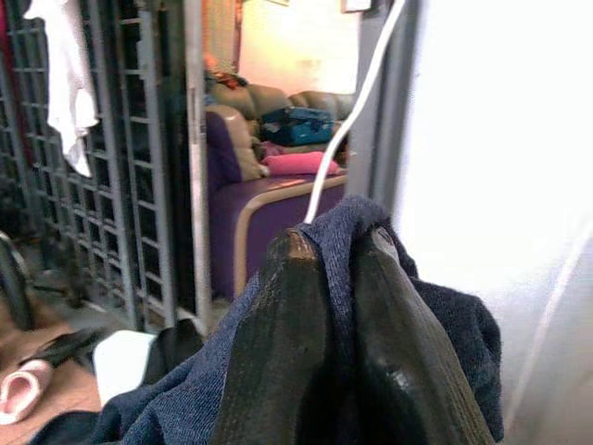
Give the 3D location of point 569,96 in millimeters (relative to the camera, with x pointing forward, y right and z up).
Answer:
(481, 353, 155)

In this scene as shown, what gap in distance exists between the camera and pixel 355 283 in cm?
7.0

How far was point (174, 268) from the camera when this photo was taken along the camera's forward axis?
1.157m

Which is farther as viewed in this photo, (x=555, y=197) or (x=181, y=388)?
(x=555, y=197)

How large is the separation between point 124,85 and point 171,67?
0.144 m

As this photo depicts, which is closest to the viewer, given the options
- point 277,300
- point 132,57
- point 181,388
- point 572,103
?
point 277,300

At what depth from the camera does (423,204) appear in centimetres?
64.3

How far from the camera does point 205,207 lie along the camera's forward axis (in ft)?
3.982

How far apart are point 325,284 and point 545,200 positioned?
57.2 cm

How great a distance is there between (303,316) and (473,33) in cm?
60.3

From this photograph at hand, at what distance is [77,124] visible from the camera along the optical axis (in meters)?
1.163

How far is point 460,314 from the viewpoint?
94 mm

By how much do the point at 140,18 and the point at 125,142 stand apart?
34.8 cm

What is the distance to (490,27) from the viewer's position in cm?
51.5

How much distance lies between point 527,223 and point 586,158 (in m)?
0.113

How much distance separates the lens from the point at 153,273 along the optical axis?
126.0cm

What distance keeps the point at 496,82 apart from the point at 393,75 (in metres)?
0.151

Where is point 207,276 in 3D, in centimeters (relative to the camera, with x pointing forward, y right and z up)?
(128.1, -30.3, -20.3)

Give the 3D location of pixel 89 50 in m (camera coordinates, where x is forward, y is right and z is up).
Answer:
(1.041, -0.574, 0.464)

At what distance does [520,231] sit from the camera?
0.553 m

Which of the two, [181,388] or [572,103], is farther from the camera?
[572,103]

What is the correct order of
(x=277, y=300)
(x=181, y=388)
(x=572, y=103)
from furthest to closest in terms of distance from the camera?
(x=572, y=103) → (x=181, y=388) → (x=277, y=300)

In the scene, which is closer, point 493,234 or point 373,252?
point 373,252
